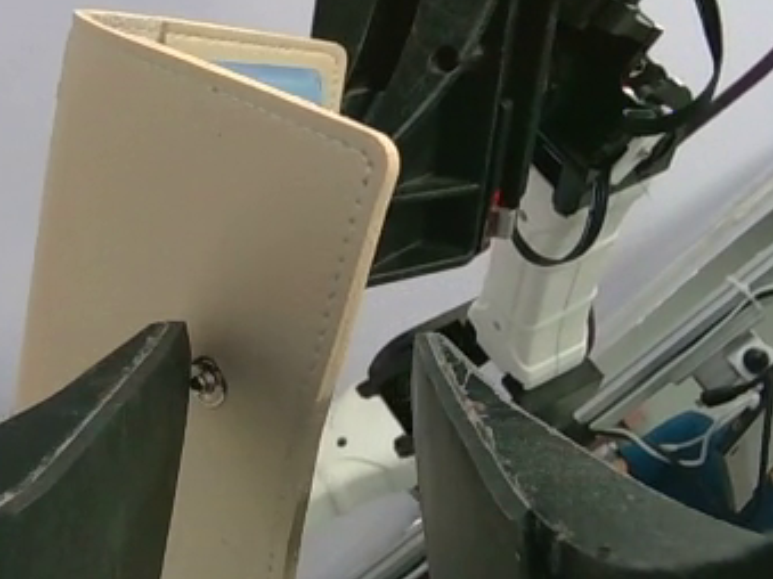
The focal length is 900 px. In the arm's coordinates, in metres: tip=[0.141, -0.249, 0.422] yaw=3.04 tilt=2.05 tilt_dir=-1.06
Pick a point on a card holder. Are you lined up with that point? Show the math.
Card holder: at (217, 204)
Spot straight below the gripper: (265, 376)
Error right in the image ≈ -0.027 m
Error up in the image ≈ 0.005 m
Image right, in the arm's axes = (cos(yaw), sin(yaw)) = (cos(3.04), sin(3.04)) = (-0.995, 0.101)
Image up, in the arm's axes = (-sin(yaw), cos(yaw)) = (-0.101, -0.995)
Move = error right * image right + error up * image up = -0.027 * (-0.995, 0.101) + 0.005 * (-0.101, -0.995) = (0.026, -0.008) m
New position = tip + move = (0.141, -0.249) + (0.026, -0.008) = (0.167, -0.257) m
Length of the move = sqrt(0.026^2 + (-0.008)^2) = 0.027 m
Lined up (within 0.02 m)? 0.027 >= 0.02, so no
